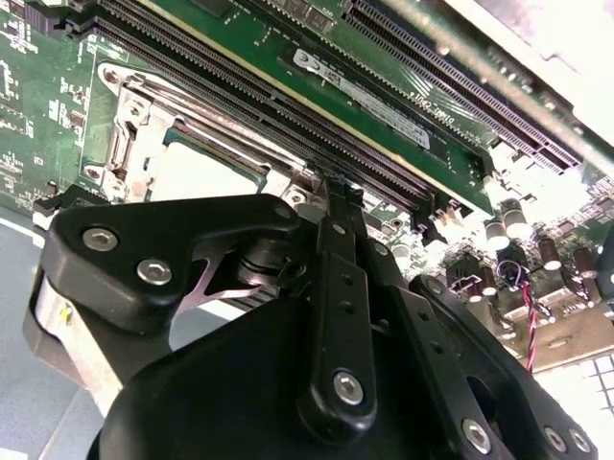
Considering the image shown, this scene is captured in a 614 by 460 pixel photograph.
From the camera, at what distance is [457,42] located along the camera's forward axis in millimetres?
104

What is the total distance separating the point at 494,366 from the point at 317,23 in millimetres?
105

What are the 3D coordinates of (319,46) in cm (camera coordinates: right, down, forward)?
(0.4, -5.4, 11.4)

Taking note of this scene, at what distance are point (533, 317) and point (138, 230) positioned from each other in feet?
0.491

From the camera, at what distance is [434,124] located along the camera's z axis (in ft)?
0.424

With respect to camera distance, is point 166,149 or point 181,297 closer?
point 181,297

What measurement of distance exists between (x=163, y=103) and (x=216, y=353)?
0.340 feet

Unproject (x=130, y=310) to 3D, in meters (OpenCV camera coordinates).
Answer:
(-0.031, 0.015, 0.068)

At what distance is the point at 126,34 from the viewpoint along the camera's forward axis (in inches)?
4.73

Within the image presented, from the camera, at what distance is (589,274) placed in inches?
6.04

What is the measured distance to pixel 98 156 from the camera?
0.167 m

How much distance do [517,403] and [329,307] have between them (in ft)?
0.155

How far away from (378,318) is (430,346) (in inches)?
0.75

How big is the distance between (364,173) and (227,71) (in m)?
0.061

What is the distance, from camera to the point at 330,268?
0.092 m

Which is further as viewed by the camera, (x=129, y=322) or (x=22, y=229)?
(x=22, y=229)

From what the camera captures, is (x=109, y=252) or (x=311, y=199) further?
(x=311, y=199)

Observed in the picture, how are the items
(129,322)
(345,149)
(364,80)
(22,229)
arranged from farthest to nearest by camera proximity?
(22,229), (345,149), (364,80), (129,322)

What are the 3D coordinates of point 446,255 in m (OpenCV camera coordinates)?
(0.065, 0.013, 0.175)

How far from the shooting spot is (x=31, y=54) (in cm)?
13.6

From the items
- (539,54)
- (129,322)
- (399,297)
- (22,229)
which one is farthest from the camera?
(22,229)

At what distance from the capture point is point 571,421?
3.28 inches

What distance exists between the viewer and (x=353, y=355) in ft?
0.229
